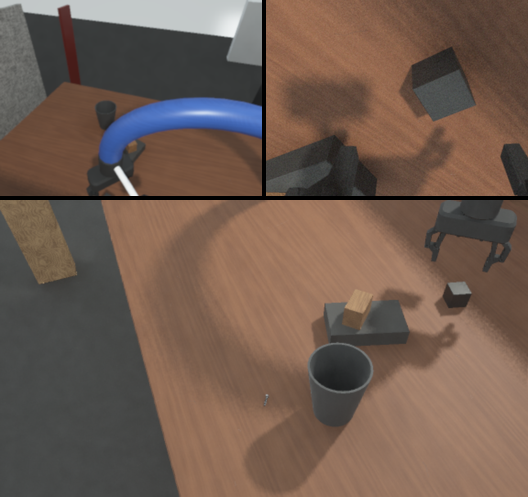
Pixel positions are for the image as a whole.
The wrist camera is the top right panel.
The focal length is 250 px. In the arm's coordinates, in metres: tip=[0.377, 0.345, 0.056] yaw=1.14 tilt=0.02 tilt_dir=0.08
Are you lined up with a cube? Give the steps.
Cube: pixel (441, 85)
Where the gripper would land: (424, 97)
Gap right in the image ~ 0.010 m
Gap up in the image ~ 0.009 m
Image right, in the arm's axes = (cos(yaw), sin(yaw)) = (cos(1.14), sin(1.14)) = (0.418, 0.909)
Image up, in the arm's axes = (-sin(yaw), cos(yaw)) = (-0.909, 0.418)
Move = gap right * image right + gap up * image up = 0.010 * (0.418, 0.909) + 0.009 * (-0.909, 0.418) = (-0.004, 0.013) m
Goal = tip + move = (0.377, 0.345) + (-0.004, 0.013) = (0.373, 0.358) m
Distance to move = sqrt((-0.004)**2 + 0.013**2) = 0.014 m
Lined up (within 0.02 m)? 0.014 < 0.02, so yes
